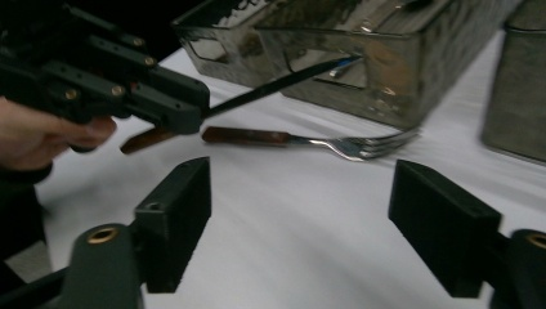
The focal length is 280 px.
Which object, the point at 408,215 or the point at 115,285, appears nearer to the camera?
the point at 115,285

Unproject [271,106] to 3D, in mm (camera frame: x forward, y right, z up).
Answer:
(293, -2, 50)

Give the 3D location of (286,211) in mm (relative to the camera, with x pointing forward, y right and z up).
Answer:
(196, 10, -40)

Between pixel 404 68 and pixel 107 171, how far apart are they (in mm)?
314

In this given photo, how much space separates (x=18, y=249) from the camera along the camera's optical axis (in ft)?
0.904

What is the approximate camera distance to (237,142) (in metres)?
0.265

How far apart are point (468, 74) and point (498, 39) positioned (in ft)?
0.185

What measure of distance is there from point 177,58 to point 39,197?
1.001ft

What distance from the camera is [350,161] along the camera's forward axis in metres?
0.207

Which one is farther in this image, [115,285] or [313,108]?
[313,108]

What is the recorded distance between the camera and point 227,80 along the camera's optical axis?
1.202 ft

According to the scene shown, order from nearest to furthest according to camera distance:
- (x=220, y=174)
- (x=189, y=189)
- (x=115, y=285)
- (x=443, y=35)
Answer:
(x=115, y=285), (x=189, y=189), (x=443, y=35), (x=220, y=174)

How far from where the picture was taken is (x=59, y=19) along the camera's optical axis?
6.84 inches

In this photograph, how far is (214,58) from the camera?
347 millimetres

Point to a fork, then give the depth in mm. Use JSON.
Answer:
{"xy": [309, 139], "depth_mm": 232}

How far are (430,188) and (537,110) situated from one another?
11.7cm

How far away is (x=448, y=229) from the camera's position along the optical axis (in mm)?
70

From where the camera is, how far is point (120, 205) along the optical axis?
0.874 ft
